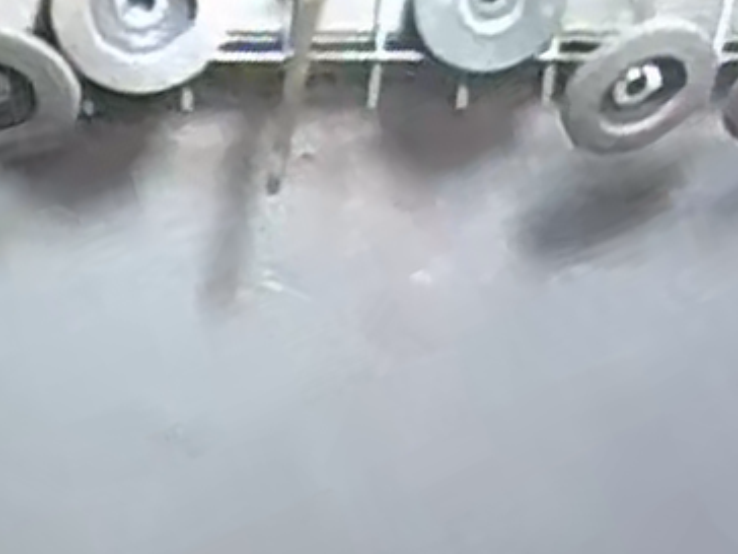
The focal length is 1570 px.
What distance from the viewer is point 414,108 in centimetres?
90.5

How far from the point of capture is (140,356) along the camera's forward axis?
991 mm

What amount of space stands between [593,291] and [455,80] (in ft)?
0.696

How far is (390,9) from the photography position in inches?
33.84

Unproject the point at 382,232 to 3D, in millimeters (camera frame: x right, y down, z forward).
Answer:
(8, -27, 970)

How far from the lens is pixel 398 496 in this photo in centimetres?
108.4

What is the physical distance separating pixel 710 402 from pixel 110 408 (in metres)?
0.413

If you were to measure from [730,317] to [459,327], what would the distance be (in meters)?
0.186

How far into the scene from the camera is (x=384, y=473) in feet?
3.523

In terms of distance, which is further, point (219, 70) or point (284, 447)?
point (284, 447)

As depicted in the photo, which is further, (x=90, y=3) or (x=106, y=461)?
(x=106, y=461)

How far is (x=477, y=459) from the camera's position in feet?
3.559

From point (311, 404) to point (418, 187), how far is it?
175 millimetres

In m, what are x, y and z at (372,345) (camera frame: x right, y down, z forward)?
(0.002, 0.045, 1.023)

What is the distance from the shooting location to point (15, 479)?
102.2 cm

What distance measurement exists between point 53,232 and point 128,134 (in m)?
0.090

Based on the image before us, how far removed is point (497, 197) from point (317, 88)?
14.1 cm

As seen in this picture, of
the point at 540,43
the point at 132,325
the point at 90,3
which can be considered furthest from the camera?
the point at 132,325

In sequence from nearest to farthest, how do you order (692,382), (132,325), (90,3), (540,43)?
(90,3), (540,43), (132,325), (692,382)

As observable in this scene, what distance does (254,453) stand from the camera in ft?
3.463

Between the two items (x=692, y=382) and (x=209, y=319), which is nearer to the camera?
(x=209, y=319)

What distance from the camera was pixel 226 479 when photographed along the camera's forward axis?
1063 mm

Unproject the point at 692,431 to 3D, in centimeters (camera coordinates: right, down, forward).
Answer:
(22.5, 10.8, 110.1)
